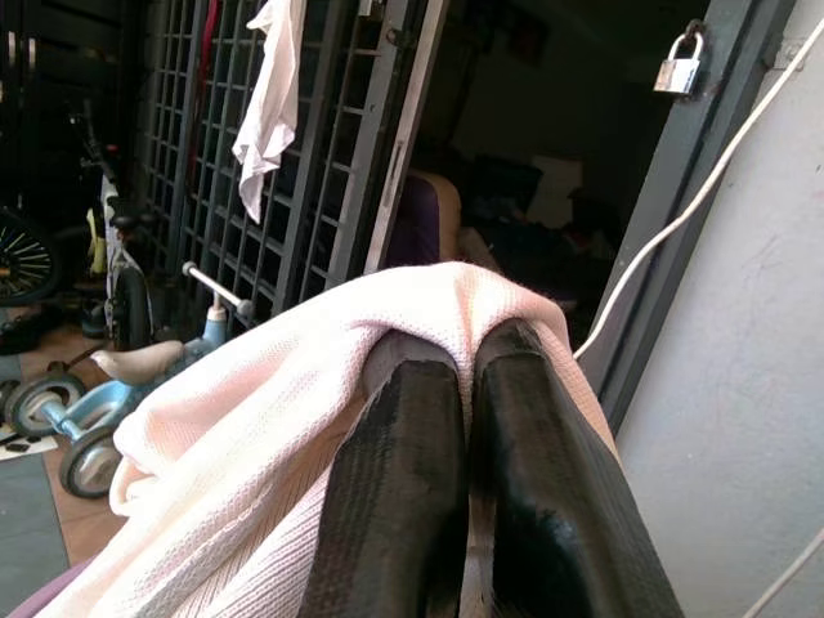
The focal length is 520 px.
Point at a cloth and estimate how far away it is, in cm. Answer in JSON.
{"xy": [267, 128], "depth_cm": 119.9}
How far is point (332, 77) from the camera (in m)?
1.225
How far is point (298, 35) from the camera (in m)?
1.112
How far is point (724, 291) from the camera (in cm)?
72.5
